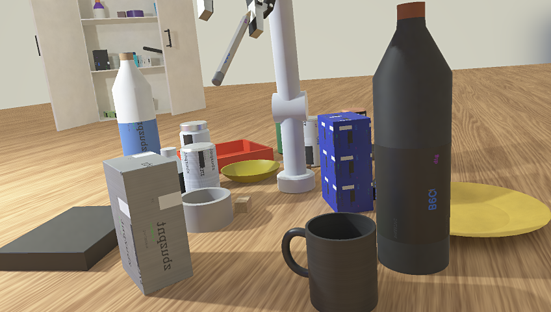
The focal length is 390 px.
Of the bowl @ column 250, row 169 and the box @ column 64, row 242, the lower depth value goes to the box.
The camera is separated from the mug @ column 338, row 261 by 388 millimeters.
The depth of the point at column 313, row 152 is 958 millimeters.
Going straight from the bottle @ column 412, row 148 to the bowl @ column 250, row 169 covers 580 millimeters.
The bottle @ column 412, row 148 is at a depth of 433 millimeters.
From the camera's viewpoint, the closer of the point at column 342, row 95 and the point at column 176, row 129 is the point at column 176, row 129.
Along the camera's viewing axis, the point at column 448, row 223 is 469 millimeters out.
